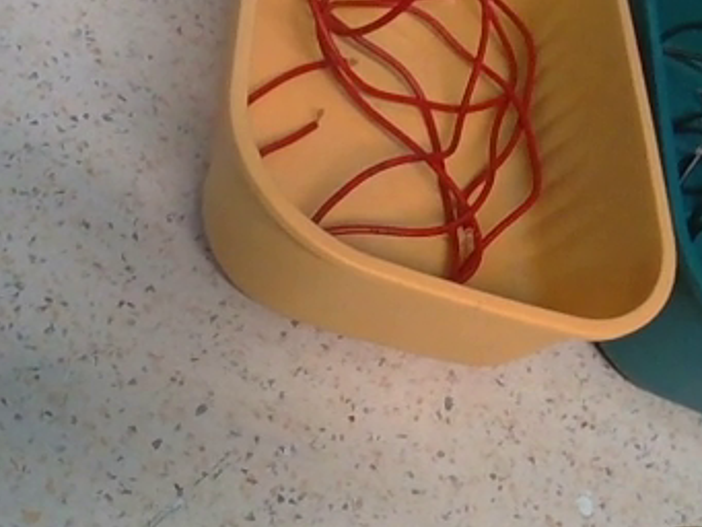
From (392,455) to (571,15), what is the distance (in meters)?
0.218

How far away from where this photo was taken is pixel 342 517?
25.8 centimetres

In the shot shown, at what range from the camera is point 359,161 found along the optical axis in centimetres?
32.6

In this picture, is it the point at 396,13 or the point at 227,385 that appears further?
the point at 396,13

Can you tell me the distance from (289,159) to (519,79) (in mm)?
138

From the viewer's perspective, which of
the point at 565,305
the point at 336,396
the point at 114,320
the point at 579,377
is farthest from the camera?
the point at 579,377

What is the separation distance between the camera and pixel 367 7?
14.66 inches

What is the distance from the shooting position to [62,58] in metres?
0.288

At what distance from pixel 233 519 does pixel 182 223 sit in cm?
10.3

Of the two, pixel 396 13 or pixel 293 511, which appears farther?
pixel 396 13

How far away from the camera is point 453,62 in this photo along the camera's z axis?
0.382 metres

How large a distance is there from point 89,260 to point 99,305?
17mm

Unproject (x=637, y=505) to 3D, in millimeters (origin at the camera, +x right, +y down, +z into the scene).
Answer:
(107, 92, 318)

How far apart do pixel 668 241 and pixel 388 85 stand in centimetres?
13.2

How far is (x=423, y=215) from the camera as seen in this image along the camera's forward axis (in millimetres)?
328

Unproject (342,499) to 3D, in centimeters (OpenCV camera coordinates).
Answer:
(-0.3, 7.6, 26.1)

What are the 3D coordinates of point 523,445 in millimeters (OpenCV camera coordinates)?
(63, 67, 306)

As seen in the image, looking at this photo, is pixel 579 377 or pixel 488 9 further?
pixel 488 9

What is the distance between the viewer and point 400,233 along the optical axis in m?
0.301

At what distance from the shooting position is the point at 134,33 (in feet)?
1.015

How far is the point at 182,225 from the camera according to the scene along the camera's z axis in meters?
0.280

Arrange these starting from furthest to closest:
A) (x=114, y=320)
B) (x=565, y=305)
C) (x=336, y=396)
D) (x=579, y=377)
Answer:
(x=579, y=377) > (x=565, y=305) > (x=336, y=396) > (x=114, y=320)

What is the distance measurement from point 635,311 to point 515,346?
0.038m
